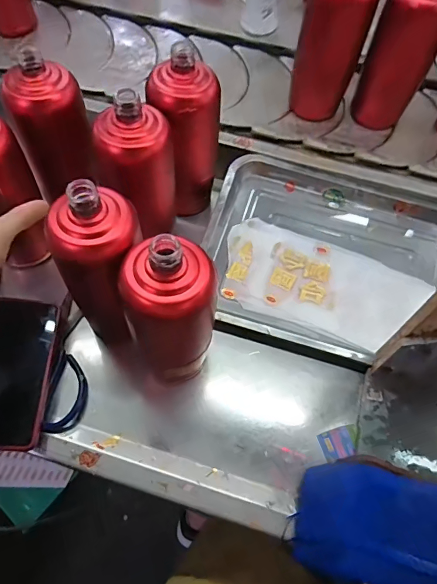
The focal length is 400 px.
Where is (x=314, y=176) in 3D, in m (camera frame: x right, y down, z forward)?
(0.134, -0.154, 0.601)

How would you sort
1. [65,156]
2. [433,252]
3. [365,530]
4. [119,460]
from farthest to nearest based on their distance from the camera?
[433,252], [65,156], [119,460], [365,530]

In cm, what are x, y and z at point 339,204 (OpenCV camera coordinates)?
(16.6, -11.5, 58.8)

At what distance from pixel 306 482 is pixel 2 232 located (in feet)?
1.27

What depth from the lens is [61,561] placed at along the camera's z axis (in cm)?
75.3

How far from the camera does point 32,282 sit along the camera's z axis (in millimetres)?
557

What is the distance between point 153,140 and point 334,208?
277 mm

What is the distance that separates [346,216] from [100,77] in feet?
1.49

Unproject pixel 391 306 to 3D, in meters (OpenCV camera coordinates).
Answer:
(0.217, 0.022, 0.518)

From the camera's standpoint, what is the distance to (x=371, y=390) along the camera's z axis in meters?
0.45

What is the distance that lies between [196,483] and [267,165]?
435mm

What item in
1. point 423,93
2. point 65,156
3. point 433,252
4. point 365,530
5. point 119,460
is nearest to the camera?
point 365,530

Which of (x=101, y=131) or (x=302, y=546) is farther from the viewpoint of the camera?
(x=101, y=131)

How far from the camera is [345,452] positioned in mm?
419

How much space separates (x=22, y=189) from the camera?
44.8 centimetres

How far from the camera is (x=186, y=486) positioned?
1.262ft

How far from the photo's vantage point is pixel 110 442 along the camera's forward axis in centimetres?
40.4

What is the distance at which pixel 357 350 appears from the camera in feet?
1.56

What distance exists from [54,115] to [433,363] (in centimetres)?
48.0

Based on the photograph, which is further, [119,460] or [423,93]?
[423,93]

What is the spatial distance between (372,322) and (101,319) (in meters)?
0.33

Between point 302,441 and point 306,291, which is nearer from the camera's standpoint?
point 302,441

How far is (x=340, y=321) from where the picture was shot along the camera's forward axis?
0.50 metres
